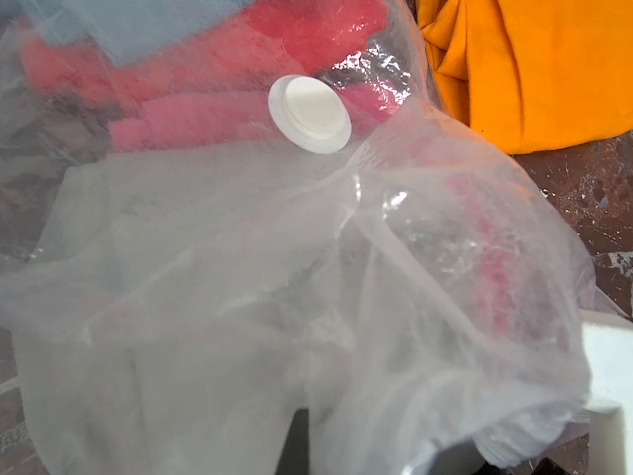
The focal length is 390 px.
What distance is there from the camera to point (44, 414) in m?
0.216

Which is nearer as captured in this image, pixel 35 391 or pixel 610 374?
pixel 610 374

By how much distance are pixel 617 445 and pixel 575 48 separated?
1.222ft

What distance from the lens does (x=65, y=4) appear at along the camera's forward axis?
0.698 ft

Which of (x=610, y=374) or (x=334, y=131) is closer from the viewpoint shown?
(x=610, y=374)

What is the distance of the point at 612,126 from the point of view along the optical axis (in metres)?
0.389

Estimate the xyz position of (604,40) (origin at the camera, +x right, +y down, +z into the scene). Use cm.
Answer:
(29.1, -18.8, 38.4)

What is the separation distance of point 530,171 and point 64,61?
1.275ft

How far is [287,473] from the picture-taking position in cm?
7.4

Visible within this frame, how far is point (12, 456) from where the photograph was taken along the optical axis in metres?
0.211

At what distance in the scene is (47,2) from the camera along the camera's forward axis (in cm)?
21.1

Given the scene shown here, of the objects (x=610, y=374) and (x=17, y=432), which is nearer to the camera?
(x=610, y=374)

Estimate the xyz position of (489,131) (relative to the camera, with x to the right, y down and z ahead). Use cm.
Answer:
(15.0, -8.7, 33.5)

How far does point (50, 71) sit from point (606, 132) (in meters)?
0.484

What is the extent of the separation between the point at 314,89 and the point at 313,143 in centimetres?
3.2

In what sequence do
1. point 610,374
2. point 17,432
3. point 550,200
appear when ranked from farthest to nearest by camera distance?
point 550,200
point 17,432
point 610,374

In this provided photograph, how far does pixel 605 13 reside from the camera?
39.0 cm

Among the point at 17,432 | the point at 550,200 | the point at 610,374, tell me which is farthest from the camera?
the point at 550,200

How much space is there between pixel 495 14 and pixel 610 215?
0.218 m

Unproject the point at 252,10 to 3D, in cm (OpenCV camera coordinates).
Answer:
(-4.5, -14.8, 26.0)

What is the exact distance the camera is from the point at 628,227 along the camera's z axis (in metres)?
0.394

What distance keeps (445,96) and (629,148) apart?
23.7 cm

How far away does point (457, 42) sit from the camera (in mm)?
341
